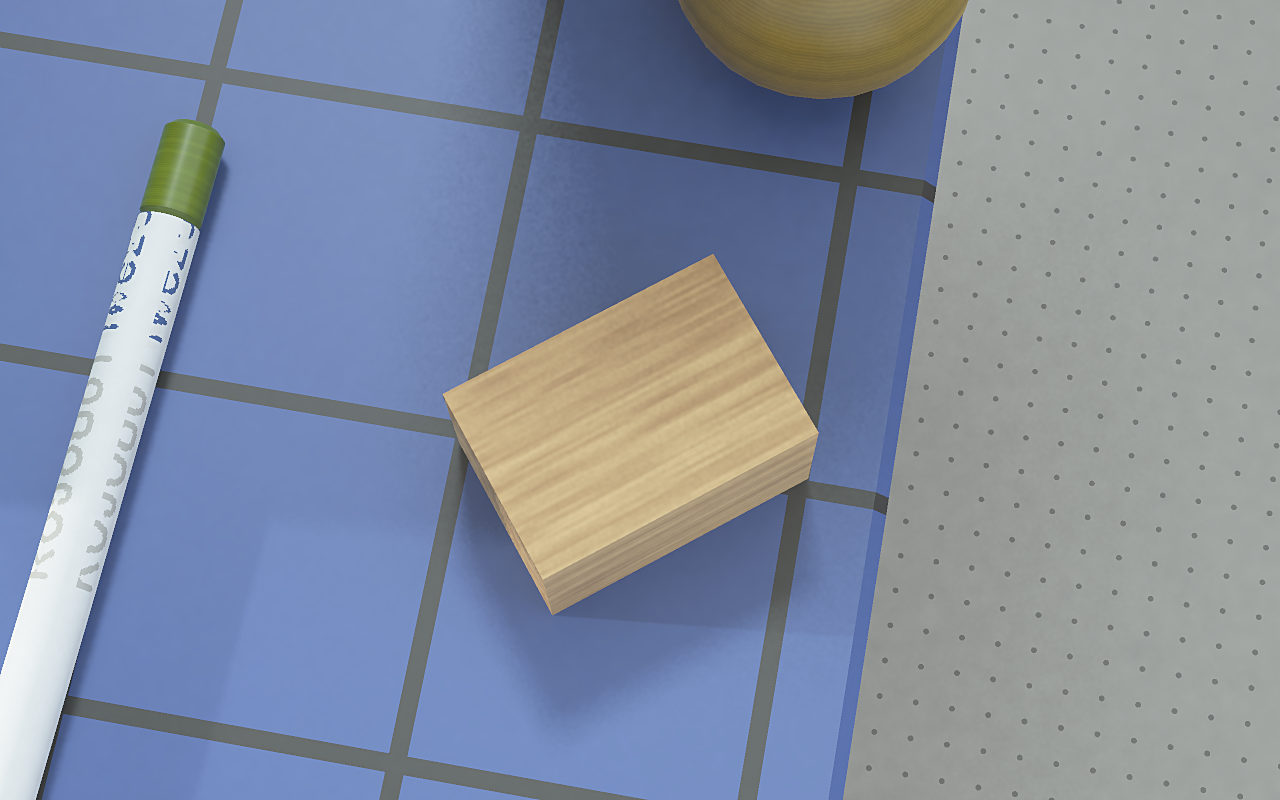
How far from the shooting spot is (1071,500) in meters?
1.24

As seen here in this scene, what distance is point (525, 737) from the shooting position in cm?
29.7

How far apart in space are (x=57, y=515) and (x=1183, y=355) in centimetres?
103.4

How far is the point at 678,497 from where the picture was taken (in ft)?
0.93

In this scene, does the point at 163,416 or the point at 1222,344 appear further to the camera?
the point at 1222,344

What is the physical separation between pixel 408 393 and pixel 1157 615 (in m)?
0.96

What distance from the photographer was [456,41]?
326 millimetres

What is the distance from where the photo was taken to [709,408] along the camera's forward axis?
28.5 cm

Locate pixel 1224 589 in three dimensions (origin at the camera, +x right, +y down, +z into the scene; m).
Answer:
(0.318, 0.103, 1.220)

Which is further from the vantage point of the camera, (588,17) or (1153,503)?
(1153,503)

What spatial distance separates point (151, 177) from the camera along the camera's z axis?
1.026ft

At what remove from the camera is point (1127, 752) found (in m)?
1.20

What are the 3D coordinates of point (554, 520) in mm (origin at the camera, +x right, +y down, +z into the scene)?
(-11, 15, 281)

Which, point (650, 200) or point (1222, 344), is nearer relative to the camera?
point (650, 200)

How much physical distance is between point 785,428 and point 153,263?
9.1cm

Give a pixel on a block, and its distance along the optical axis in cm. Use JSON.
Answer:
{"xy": [633, 433], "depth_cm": 28.4}

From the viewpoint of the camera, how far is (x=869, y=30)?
29.1 centimetres

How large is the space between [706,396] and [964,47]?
1063 mm
